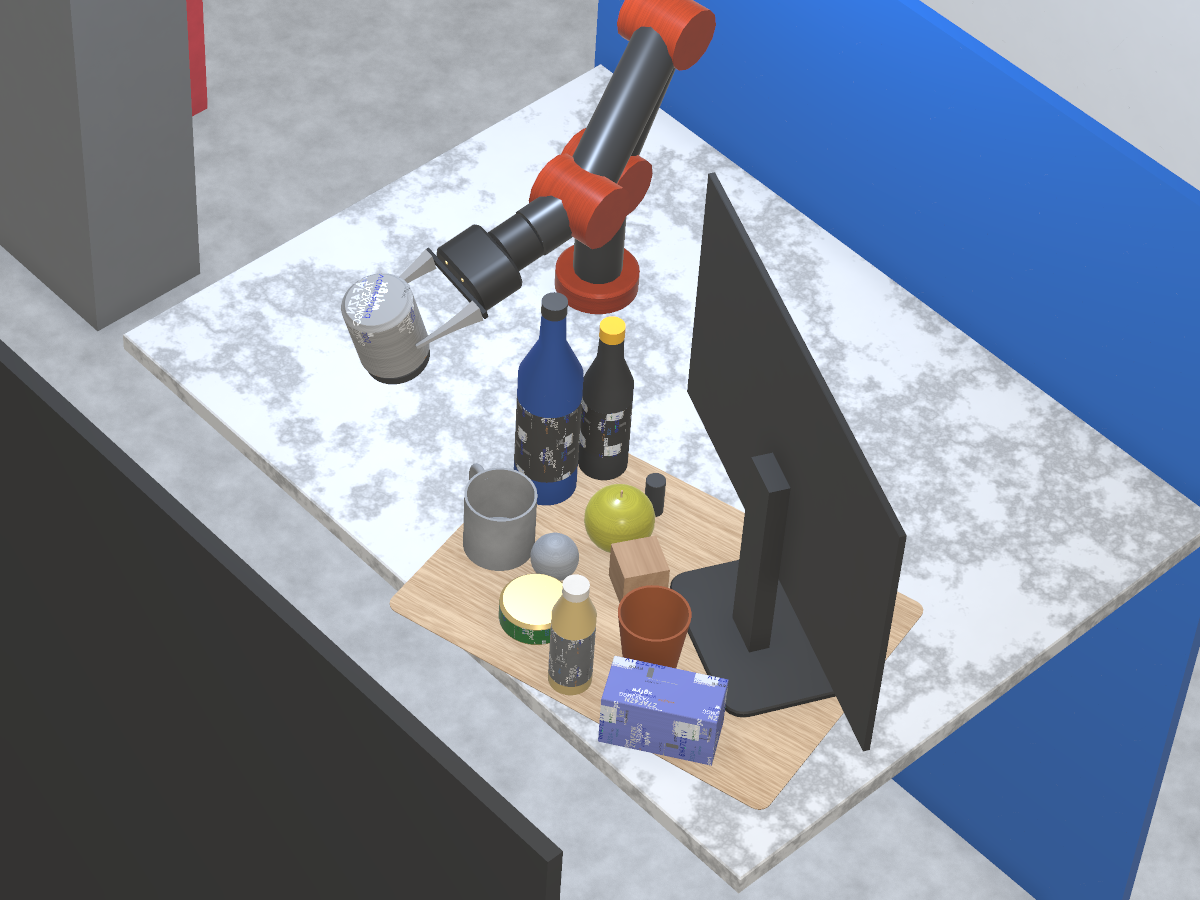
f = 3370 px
Looking at this photo, is the cylinder at (656, 491) farther from the camera than the surface at (1009, 865)? Write 1 for yes and 0 for no. 0
Give me the depth of the surface at (1125, 407). It's 4.07 meters away.
What depth would a depth sensor at the camera report for the mug at (499, 518)? It's about 3.98 meters away.
How far is the monitor at (795, 500) away from the cylinder at (656, 491)? That's roughly 0.34 meters.
